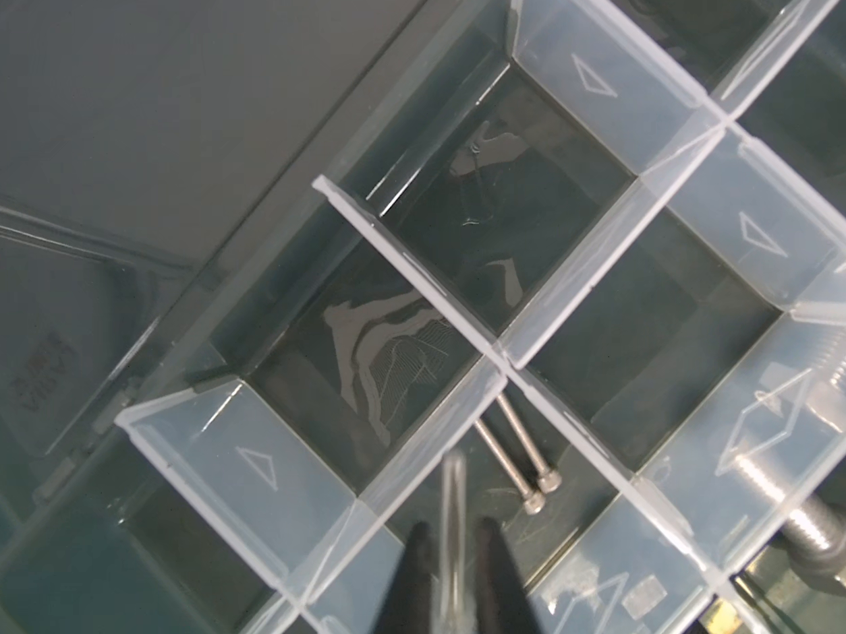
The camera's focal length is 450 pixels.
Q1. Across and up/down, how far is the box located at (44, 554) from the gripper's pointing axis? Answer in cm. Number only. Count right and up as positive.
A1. -12, -4

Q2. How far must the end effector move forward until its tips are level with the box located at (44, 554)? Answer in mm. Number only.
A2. 30

